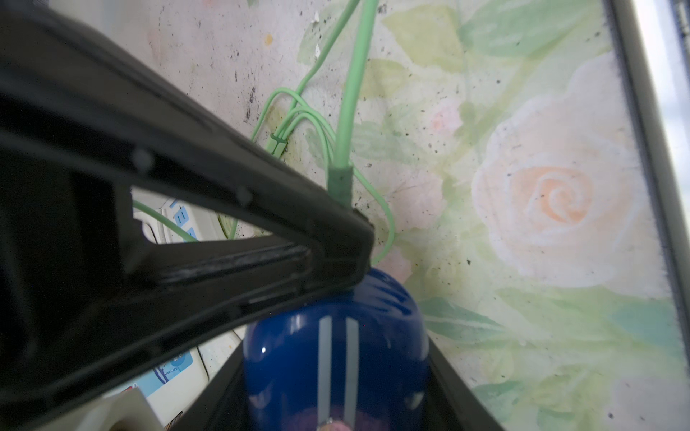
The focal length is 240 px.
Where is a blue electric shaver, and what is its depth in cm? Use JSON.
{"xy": [295, 355], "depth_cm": 6.2}
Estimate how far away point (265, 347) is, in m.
0.064
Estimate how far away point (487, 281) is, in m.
0.136
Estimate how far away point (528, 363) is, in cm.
13.3
